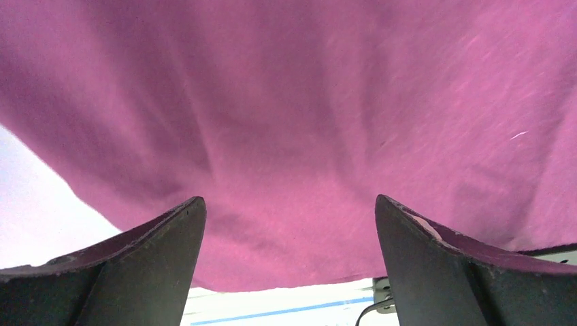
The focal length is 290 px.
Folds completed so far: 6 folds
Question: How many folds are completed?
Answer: 6 folds have been completed so far.

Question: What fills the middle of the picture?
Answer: A pinkish-purple cloth

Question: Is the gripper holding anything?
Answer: No, the gripper is open and doesn't appear to be holding anything.

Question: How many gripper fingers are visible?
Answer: Two

Question: Depth of the cloth @ [286, 102] from the viewer in centimetres? No need to be exact.
Answer: Its depth is about 14 cm.

